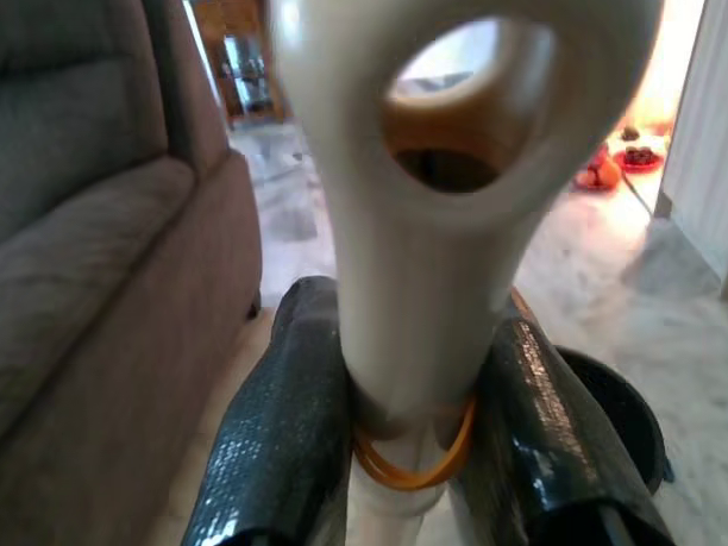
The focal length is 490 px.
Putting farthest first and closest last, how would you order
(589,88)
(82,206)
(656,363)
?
(656,363), (82,206), (589,88)

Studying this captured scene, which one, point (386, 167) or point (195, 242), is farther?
point (195, 242)

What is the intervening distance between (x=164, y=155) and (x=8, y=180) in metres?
0.270

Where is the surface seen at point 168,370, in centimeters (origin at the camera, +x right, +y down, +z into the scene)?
(-33.4, 16.6, 82.9)

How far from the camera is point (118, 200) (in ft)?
2.650

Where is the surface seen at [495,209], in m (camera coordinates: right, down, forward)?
(0.019, -0.009, 0.070)

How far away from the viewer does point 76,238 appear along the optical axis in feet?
2.485

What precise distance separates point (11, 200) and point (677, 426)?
1302mm

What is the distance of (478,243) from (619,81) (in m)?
0.043

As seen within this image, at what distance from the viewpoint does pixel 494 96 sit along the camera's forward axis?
69mm

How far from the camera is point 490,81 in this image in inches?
2.71

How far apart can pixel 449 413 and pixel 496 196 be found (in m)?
0.031

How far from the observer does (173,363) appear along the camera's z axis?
0.841 meters

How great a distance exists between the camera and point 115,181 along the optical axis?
85.1cm

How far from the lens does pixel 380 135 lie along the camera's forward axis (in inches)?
2.57

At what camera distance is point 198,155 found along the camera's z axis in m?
0.990

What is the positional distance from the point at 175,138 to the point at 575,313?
1.009 meters

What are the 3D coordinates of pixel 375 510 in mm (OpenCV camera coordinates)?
(2, 46, 94)

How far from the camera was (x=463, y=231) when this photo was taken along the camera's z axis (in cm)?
7.1

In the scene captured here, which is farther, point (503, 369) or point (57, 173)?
point (57, 173)

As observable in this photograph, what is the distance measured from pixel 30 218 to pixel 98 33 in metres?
0.351

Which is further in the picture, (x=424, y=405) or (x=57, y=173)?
(x=57, y=173)

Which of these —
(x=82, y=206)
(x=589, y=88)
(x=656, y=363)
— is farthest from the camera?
(x=656, y=363)
